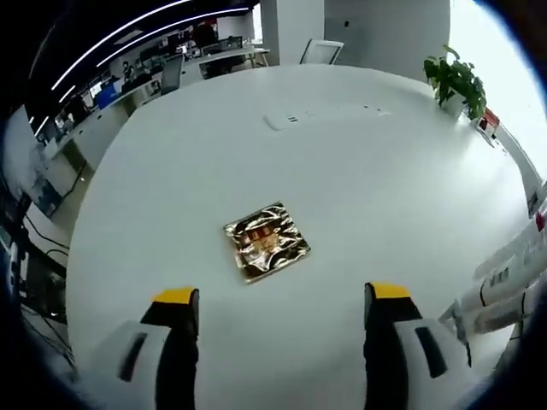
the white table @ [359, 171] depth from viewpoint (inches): 8.4
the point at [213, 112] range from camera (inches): 13.7
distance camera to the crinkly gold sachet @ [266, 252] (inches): 6.1
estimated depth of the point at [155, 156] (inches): 10.4
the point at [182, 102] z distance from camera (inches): 17.1
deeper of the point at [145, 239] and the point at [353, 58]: point at [353, 58]
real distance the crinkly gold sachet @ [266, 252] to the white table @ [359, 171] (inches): 6.1
